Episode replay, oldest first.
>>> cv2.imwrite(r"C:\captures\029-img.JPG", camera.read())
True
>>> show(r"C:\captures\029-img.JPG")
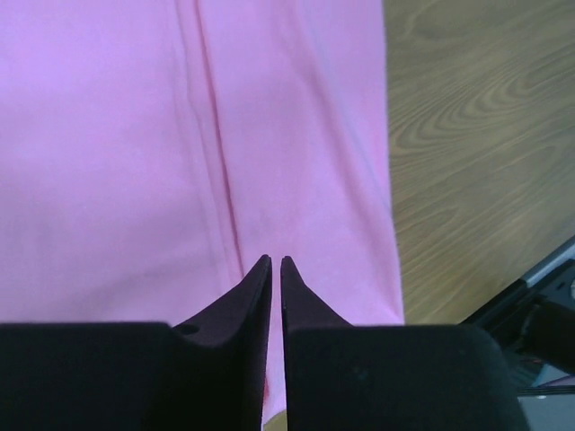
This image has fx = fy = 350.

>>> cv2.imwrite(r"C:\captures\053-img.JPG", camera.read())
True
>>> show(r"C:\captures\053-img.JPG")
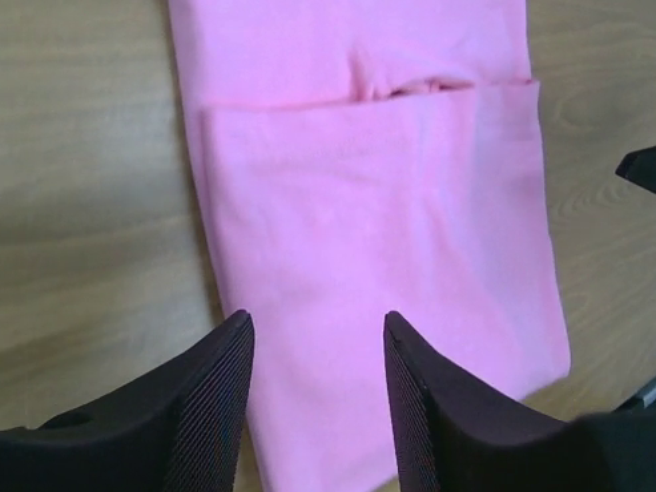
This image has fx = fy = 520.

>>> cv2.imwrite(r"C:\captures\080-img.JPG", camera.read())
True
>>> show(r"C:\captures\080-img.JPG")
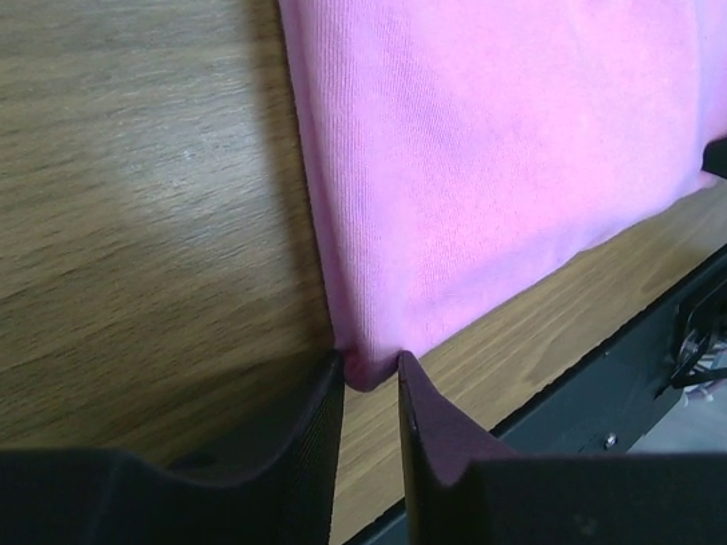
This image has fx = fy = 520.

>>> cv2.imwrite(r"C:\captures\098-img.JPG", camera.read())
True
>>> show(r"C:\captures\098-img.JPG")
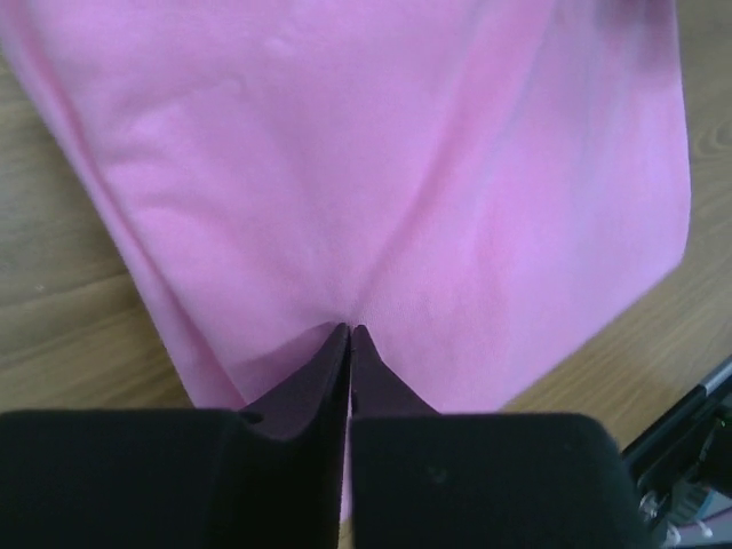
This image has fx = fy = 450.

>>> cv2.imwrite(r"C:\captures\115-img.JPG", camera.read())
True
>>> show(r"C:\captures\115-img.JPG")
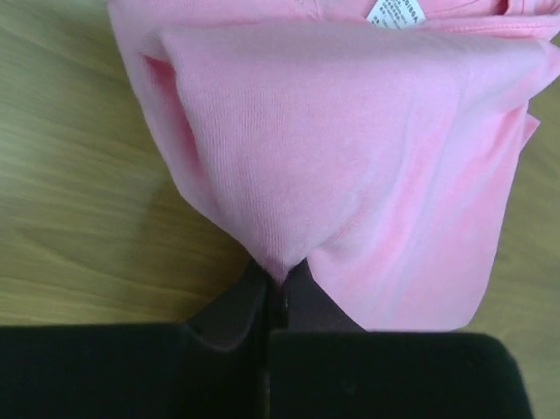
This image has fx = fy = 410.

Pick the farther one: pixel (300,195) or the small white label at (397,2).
small white label at (397,2)
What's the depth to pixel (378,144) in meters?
0.155
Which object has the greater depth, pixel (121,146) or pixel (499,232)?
pixel (499,232)
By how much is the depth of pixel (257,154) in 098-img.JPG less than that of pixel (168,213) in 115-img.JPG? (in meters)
0.077
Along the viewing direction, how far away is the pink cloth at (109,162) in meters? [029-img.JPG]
0.167
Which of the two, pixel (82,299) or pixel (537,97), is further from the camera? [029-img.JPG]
pixel (537,97)
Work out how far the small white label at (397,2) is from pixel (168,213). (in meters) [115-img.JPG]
0.151
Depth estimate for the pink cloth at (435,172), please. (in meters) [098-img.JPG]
0.162
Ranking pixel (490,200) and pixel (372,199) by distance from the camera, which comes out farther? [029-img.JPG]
pixel (490,200)
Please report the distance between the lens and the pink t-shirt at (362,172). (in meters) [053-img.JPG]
0.259
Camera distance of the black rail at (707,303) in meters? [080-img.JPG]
0.360
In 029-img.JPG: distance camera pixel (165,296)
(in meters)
0.193
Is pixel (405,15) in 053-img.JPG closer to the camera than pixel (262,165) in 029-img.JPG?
No.
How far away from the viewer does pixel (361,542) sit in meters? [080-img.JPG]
0.193
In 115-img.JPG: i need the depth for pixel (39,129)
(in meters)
0.172
